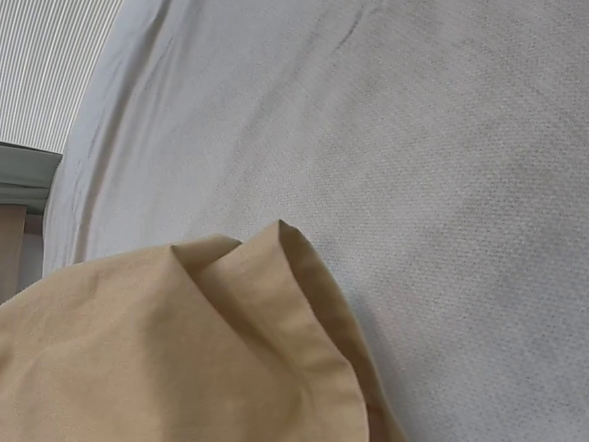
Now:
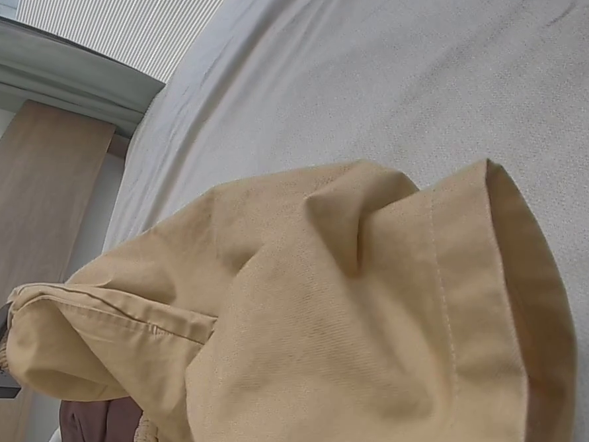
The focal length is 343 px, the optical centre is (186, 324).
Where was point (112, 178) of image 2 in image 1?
[35, 257]
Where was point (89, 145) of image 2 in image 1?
[5, 232]
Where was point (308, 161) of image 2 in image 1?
[175, 226]
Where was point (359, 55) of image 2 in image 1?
[197, 116]
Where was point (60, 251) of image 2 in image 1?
hidden
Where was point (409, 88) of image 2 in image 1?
[236, 144]
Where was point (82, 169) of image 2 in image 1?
[4, 255]
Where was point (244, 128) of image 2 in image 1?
[126, 199]
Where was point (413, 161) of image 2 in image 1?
[249, 213]
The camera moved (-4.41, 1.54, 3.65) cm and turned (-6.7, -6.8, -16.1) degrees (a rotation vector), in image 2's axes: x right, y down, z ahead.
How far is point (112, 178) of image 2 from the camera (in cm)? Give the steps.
In image 1: (35, 257)
Lens distortion: too large to triangulate
Depth by eye ≈ 128.0 cm
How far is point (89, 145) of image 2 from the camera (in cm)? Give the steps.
In image 1: (5, 232)
Lens distortion: too large to triangulate
Depth by eye ≈ 120.1 cm
